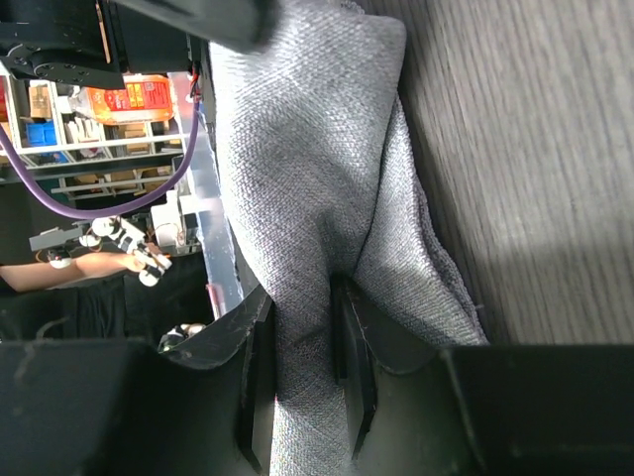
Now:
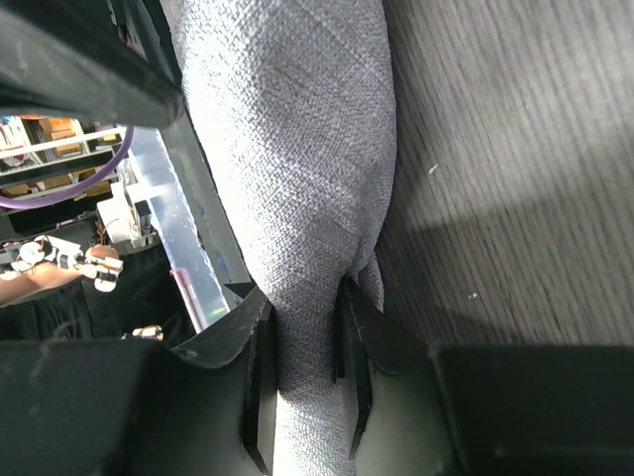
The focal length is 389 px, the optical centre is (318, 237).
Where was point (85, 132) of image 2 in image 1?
[154, 134]
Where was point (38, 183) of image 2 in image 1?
[105, 175]
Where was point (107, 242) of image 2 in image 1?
[155, 243]
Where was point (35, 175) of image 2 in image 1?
[104, 167]
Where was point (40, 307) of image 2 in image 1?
[82, 294]
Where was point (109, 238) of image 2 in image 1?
[156, 241]
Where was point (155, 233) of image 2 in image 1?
[198, 244]
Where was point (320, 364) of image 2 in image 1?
moved
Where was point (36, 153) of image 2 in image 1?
[108, 147]
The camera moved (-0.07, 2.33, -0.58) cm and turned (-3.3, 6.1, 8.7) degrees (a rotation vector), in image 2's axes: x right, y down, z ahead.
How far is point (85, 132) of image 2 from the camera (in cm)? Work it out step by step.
Same point in image 1: (154, 134)
Lens distortion: small
With the camera's turn undone = (154, 134) rotated by (3.3, -6.1, -8.7) degrees = (83, 135)
Disparity in y = 135 − 132 = 3 px, too small to triangulate
Depth by eye ≈ 299.2 cm
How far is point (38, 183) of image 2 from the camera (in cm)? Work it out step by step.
Same point in image 1: (105, 175)
Lens distortion: small
With the camera's turn undone = (105, 175) rotated by (3.3, -6.1, -8.7) degrees = (36, 186)
Disparity in y = 186 − 183 = 3 px, too small to triangulate
Depth by eye ≈ 346.1 cm
